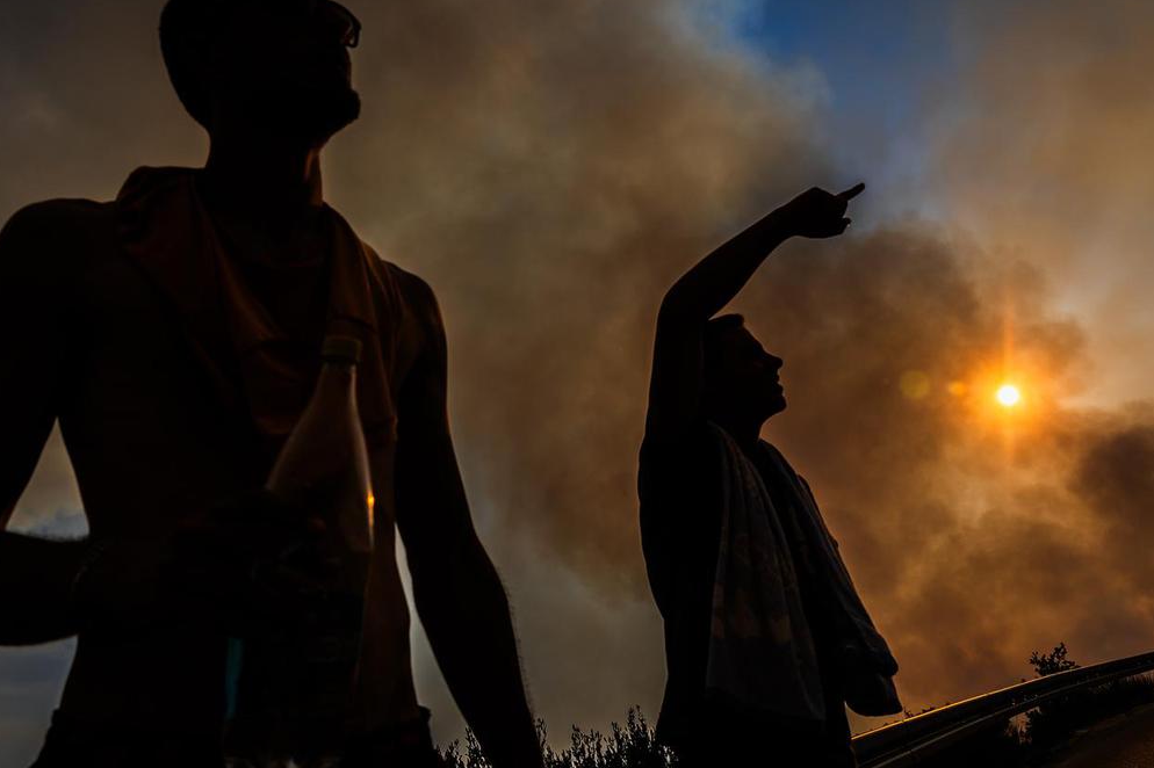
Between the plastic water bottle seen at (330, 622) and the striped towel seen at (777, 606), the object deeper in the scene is the striped towel.
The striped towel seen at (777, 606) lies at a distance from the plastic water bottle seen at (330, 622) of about 106.3 cm.
